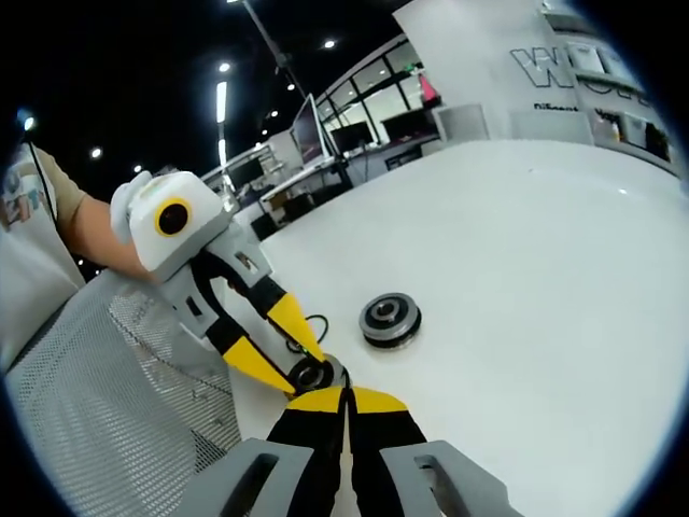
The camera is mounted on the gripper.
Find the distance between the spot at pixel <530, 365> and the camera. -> ~0.092m
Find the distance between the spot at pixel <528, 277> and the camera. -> ~0.142m
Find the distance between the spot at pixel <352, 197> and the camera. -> ~0.577m
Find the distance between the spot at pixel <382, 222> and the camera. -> ~0.345m
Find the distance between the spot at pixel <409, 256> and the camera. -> ~0.237m
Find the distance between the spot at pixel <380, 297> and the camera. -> ~0.169m
